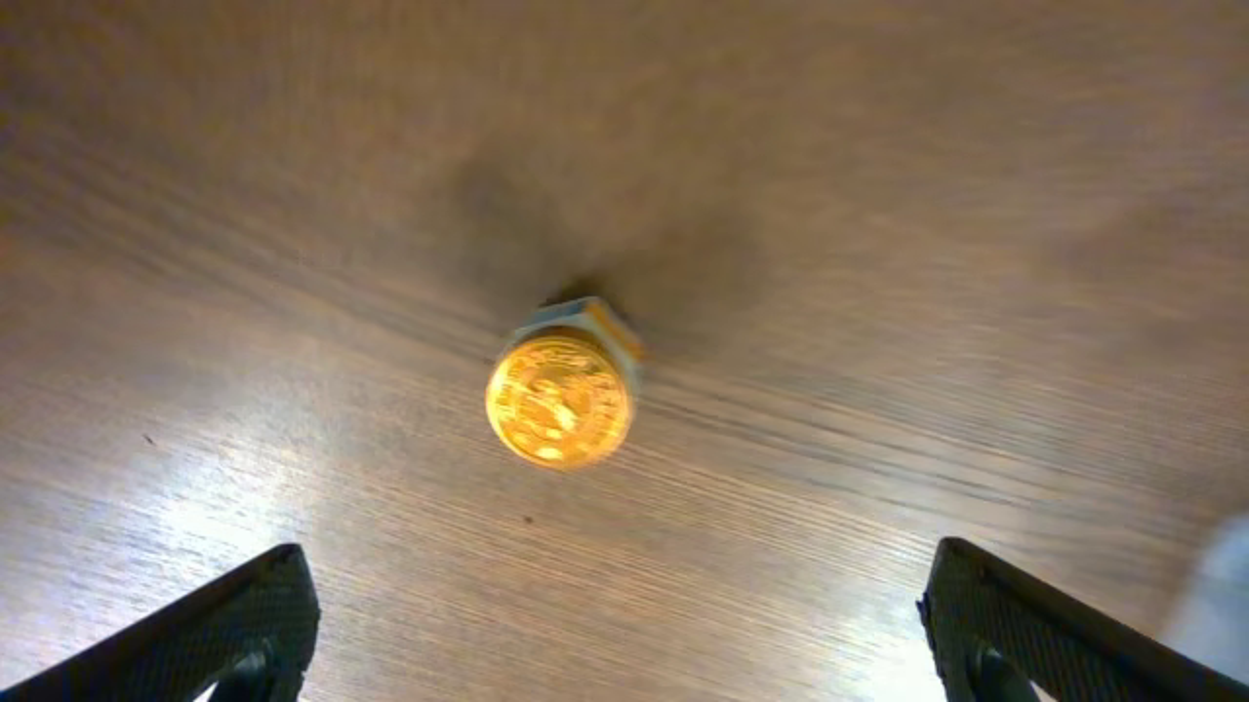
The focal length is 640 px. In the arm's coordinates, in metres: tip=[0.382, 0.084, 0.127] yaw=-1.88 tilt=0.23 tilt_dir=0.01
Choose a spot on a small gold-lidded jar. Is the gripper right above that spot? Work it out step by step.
Small gold-lidded jar: at (561, 392)
Going straight down, the gripper lands at: (651, 361)
Gap right in the image ≈ -0.023 m
Gap up in the image ≈ 0.004 m
Image right, in the arm's axes = (cos(yaw), sin(yaw)) = (cos(-1.88), sin(-1.88)) = (-0.304, -0.953)
Image up, in the arm's axes = (-sin(yaw), cos(yaw)) = (0.953, -0.304)
Move = gap right · image right + gap up · image up = -0.023 · (-0.304, -0.953) + 0.004 · (0.953, -0.304) = (0.011, 0.021) m
Goal = tip + move = (0.382, 0.084) + (0.011, 0.021) = (0.393, 0.105) m
Length of the move = √(0.011² + 0.021²) = 0.024 m
Lined up (within 0.02 m)? 0.024 ≥ 0.02, so no
